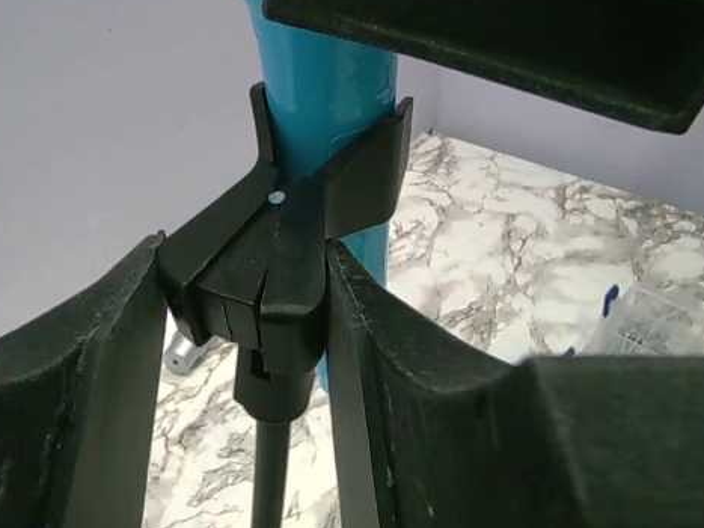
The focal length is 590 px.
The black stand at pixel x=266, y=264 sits 0.8 inches from the gripper's fingertips.
